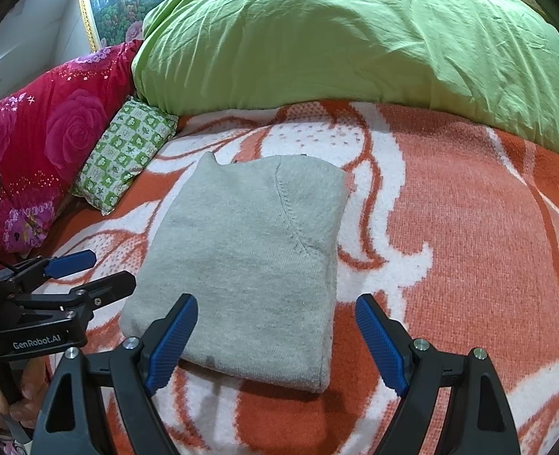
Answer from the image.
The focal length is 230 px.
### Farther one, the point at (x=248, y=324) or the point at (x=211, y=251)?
the point at (x=211, y=251)

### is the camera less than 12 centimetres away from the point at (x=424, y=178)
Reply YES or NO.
NO

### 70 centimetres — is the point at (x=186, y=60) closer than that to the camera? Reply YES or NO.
YES

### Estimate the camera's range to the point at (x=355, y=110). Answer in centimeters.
36.1 centimetres

